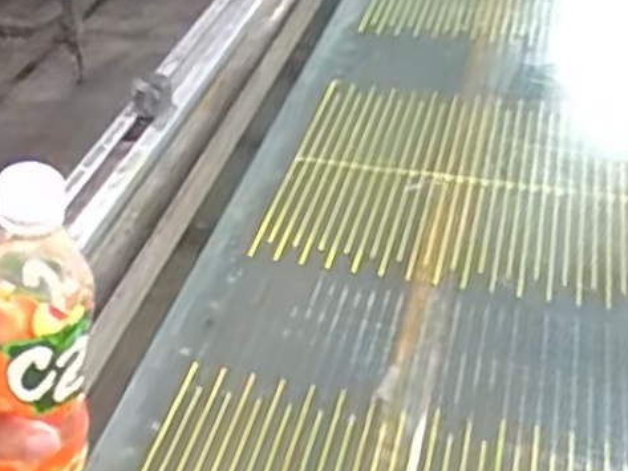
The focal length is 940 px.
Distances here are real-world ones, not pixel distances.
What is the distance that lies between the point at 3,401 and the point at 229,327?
0.197 meters

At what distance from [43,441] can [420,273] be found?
0.308 meters

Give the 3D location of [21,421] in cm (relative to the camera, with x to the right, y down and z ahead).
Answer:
(-15.1, 9.6, 48.7)

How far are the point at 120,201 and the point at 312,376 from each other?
228 mm

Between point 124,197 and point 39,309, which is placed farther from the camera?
point 124,197

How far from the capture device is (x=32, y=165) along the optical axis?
1.400 ft

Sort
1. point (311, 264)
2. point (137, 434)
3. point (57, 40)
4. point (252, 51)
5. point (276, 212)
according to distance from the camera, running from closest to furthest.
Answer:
point (137, 434), point (311, 264), point (276, 212), point (252, 51), point (57, 40)

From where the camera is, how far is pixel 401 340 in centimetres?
63.7

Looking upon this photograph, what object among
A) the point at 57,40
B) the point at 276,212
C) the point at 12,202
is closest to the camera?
the point at 12,202

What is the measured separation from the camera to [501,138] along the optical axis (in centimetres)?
84.2

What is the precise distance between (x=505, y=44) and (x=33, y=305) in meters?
0.680

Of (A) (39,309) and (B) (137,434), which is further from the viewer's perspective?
(B) (137,434)

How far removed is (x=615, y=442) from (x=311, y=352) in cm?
19.5

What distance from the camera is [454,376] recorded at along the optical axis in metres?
0.619

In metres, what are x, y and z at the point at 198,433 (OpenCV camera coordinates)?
(-0.071, 0.122, 0.588)

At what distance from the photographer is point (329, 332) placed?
0.648 meters

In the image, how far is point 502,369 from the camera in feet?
2.050

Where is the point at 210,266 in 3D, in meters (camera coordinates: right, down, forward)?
(-0.078, 0.023, 0.708)

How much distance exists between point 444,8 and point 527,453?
688mm

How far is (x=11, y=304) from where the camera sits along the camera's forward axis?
0.443 metres

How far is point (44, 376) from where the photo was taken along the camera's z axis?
0.476 m

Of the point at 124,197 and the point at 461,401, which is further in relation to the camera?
the point at 124,197

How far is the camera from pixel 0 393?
48.4 centimetres
